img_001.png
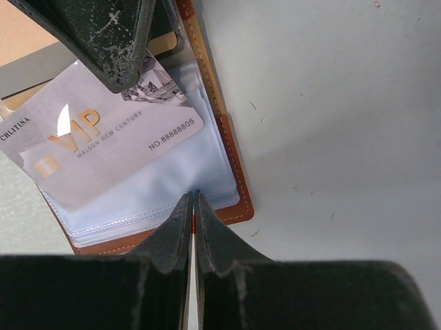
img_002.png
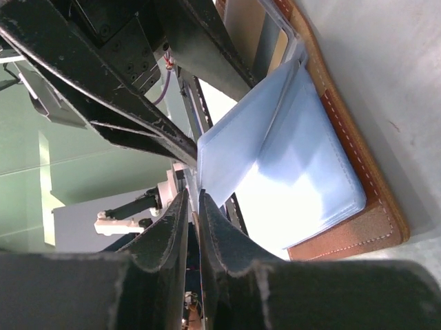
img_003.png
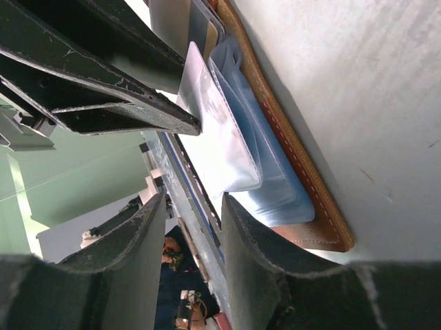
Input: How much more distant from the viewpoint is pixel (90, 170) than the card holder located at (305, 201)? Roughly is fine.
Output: 162 cm
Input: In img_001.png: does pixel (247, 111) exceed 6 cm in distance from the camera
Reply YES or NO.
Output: YES
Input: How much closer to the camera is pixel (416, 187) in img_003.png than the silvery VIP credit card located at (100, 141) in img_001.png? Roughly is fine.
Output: 6 cm
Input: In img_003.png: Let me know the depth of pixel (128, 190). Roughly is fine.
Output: 207 cm
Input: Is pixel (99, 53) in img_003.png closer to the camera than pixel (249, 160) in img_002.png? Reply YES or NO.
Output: YES
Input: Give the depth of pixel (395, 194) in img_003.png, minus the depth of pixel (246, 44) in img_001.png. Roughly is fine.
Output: -5 cm
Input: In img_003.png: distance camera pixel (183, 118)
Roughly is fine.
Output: 14 cm
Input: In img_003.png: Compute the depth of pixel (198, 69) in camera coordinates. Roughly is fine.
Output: 13 cm
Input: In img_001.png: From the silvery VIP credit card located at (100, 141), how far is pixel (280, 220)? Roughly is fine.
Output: 10 cm
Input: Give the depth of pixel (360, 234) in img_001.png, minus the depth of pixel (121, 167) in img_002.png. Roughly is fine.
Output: -177 cm
